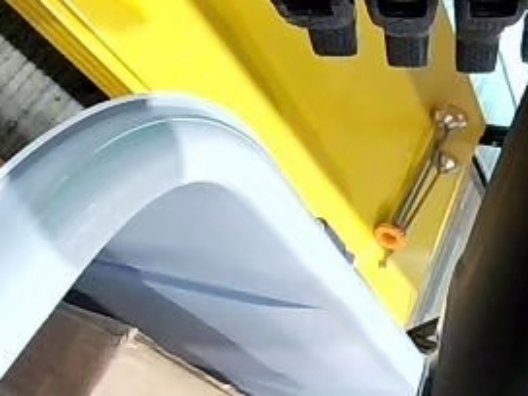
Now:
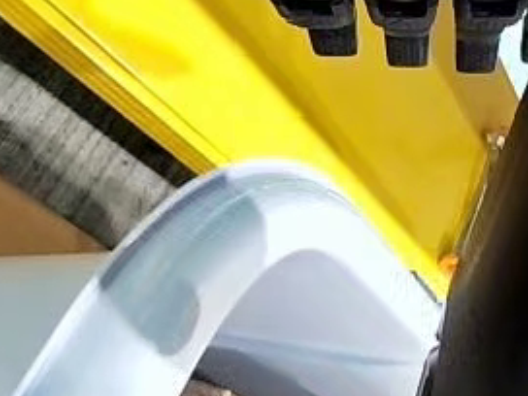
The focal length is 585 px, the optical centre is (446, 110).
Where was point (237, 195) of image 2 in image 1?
[150, 135]
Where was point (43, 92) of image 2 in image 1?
out of view
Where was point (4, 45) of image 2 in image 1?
out of view
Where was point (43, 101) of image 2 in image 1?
out of view
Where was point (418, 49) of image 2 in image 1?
on the gripper
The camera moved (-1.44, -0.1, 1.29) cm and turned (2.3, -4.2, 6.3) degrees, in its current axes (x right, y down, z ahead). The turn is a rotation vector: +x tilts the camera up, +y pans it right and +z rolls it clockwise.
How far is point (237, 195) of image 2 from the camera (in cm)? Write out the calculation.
Same point in image 1: (150, 135)
Lens distortion: small
Without the rotation = (150, 135) rotated by (-2.3, 4.2, -6.3) degrees = (207, 186)
Shift in x = 207 - 237 = -30 px
Pixels from centre = 207 - 446 = -239 px
Depth = (focal length * move right - pixels from centre * move ahead) / shift = (585 * (-1.44) - (-239) * 1.29) / (-30) = (-842.4 - (-308.31)) / (-30) = -534.09 / (-30) = 17.8 cm
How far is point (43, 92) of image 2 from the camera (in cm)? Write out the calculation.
Same point in image 1: out of view, so can't triangulate
Depth ~ 56.1 cm
